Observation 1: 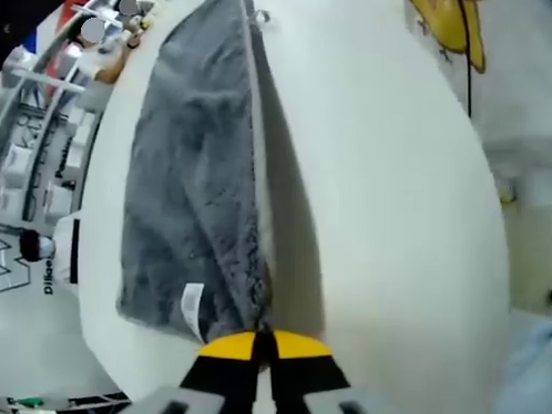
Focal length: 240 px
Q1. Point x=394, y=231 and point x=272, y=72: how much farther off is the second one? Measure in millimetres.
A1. about 89 mm

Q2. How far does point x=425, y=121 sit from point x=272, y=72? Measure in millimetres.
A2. about 160 mm

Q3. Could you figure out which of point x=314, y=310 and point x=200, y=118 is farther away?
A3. point x=200, y=118

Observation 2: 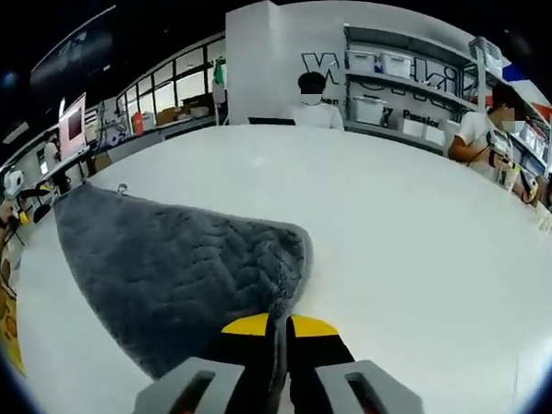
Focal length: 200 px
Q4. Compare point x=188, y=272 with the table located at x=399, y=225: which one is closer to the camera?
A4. point x=188, y=272

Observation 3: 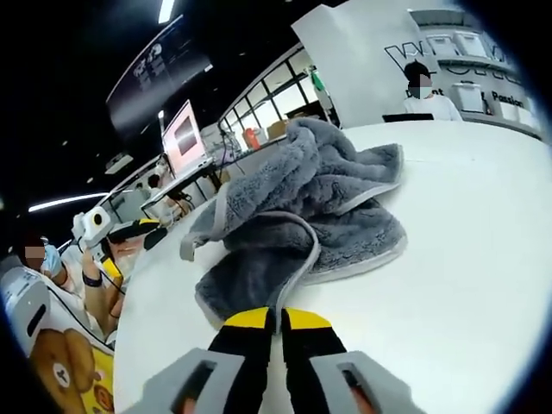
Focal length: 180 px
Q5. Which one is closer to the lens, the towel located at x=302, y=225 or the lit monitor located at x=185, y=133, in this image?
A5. the towel

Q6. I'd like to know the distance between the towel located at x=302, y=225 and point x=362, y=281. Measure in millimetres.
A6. about 72 mm

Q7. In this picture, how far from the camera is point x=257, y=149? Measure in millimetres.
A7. about 2053 mm

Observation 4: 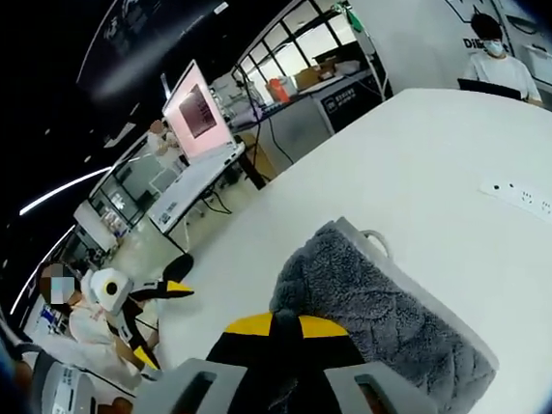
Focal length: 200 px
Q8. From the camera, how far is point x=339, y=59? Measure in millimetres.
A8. about 2221 mm

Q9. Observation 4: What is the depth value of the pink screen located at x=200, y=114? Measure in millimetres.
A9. about 453 mm

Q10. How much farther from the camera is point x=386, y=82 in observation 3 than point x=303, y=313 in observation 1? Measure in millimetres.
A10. 1325 mm

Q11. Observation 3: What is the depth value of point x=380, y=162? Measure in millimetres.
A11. about 242 mm

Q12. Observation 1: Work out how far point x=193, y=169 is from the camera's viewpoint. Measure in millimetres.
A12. about 221 mm

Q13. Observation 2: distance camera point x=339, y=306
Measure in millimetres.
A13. about 127 mm

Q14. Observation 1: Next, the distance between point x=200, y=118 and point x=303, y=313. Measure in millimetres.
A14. about 218 mm

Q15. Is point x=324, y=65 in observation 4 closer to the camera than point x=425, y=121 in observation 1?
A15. no

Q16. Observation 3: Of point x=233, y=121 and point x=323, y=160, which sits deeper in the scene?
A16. point x=233, y=121

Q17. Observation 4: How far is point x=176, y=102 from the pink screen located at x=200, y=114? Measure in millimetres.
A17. about 130 mm

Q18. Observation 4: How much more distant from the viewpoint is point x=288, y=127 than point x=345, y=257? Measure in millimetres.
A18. about 1680 mm

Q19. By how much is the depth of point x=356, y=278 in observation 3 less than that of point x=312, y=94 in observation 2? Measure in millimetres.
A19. 1194 mm

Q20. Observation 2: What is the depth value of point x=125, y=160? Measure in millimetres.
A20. about 664 mm

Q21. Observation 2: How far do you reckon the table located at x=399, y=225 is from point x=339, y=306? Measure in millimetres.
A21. about 144 mm

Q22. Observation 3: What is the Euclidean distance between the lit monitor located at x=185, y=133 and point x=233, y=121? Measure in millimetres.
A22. about 5590 mm

